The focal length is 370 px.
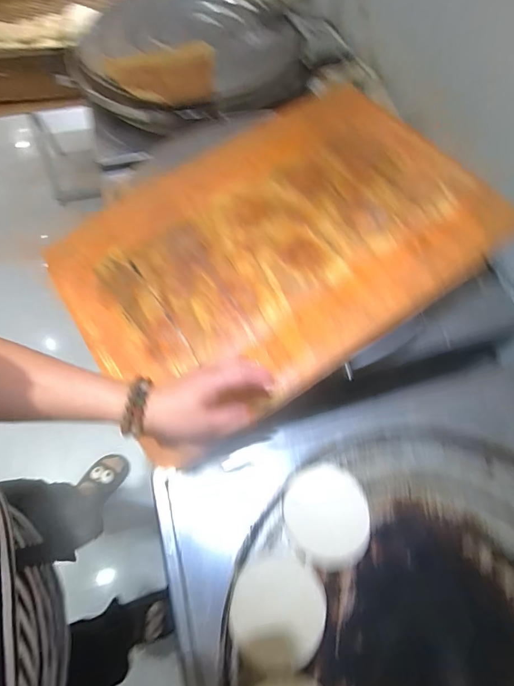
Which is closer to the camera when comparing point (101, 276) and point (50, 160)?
point (101, 276)

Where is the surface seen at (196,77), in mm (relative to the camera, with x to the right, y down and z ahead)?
(-144, -624, 835)

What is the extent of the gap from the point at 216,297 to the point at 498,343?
0.58m

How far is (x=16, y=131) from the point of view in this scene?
6.026 feet

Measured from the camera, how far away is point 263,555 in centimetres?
49.9

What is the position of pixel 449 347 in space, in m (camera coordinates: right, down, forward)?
(0.346, 0.005, 0.698)

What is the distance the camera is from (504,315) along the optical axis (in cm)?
73.9

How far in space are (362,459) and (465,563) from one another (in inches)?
6.77

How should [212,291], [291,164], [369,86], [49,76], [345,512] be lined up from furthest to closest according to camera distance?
1. [49,76]
2. [369,86]
3. [291,164]
4. [212,291]
5. [345,512]

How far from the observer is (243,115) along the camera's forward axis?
823mm

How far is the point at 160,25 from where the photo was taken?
98.1 cm

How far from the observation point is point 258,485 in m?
0.57

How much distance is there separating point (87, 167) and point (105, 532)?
1.57m

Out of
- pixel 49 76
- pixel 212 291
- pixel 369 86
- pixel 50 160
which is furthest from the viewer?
pixel 50 160

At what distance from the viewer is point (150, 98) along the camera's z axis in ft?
2.57

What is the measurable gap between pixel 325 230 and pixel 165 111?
20.27 inches

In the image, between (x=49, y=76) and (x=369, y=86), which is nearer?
(x=369, y=86)

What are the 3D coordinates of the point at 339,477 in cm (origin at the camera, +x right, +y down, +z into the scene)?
(11.4, 18.6, 54.0)

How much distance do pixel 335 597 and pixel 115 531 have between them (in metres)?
0.90

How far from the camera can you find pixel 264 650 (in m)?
0.45

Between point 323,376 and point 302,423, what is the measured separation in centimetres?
11.4

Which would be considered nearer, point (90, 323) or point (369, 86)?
point (90, 323)

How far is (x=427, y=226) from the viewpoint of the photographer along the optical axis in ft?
2.03
